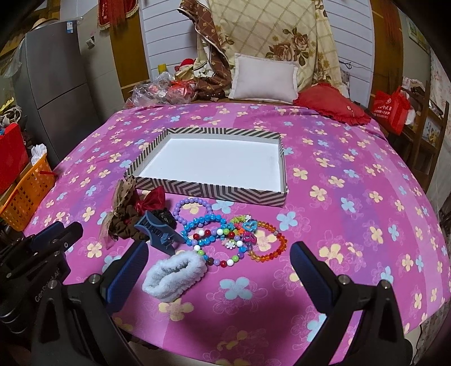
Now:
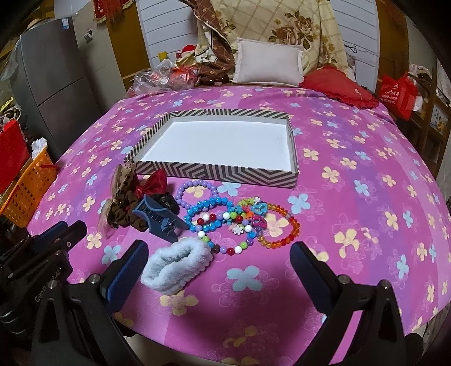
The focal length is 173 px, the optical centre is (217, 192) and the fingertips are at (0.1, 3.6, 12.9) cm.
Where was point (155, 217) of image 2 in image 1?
[154, 231]
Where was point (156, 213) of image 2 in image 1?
[156, 228]
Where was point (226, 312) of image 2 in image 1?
[219, 318]
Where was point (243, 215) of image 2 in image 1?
[235, 232]
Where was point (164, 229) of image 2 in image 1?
[164, 242]
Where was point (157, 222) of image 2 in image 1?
[156, 236]
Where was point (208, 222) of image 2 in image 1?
[203, 237]
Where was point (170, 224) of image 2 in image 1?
[168, 238]
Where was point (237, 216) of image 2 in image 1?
[229, 232]
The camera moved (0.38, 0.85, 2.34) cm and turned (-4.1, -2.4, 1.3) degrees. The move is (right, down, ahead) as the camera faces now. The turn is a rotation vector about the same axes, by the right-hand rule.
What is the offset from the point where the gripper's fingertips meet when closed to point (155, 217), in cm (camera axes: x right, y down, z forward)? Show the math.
Match in image 1: (154, 231)
Lens distortion: small
Corrected for the turn = (154, 231) rotated by (4.1, 2.4, -1.3) degrees = (164, 219)
Disparity in x = 164 − 155 = 9 px, too small to triangulate
Depth ≈ 19.3 cm
Right of the camera ≈ -7.4 cm
Down from the camera ≈ 2.9 cm
Offset = (right, down, depth) − fingertips = (-7.4, 2.9, 19.3) − (0.1, 3.6, 12.9) = (-7.5, -0.7, 6.4) cm
Between the fingers? no
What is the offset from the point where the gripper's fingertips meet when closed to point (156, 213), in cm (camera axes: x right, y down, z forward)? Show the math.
Match in image 1: (156, 228)
Lens distortion: small
Corrected for the turn = (156, 228) rotated by (4.1, 2.4, -1.3) degrees = (165, 216)
Disparity in x = 165 − 156 = 9 px, too small to triangulate
Depth ≈ 19.3 cm
Right of the camera ≈ -7.2 cm
Down from the camera ≈ 2.5 cm
Offset = (right, down, depth) − fingertips = (-7.2, 2.5, 19.3) − (0.1, 3.6, 12.9) = (-7.3, -1.1, 6.4) cm
Between the fingers? no
